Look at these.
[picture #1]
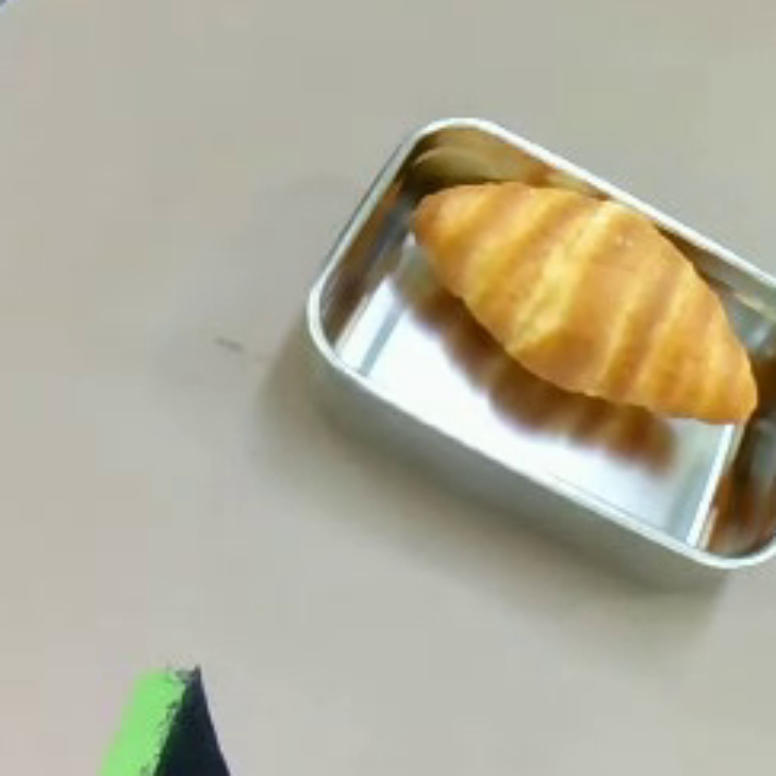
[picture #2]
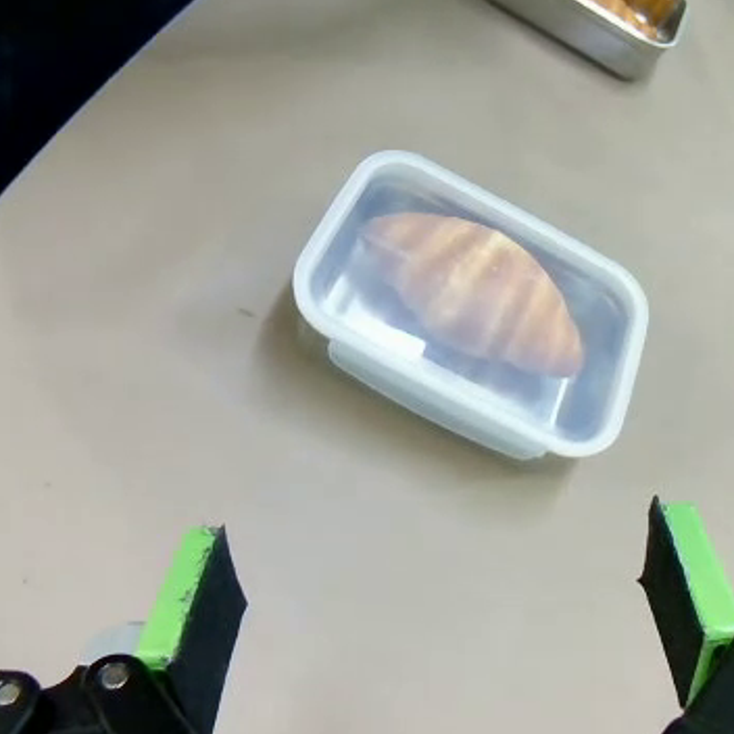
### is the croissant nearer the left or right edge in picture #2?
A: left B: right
B

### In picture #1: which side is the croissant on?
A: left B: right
B

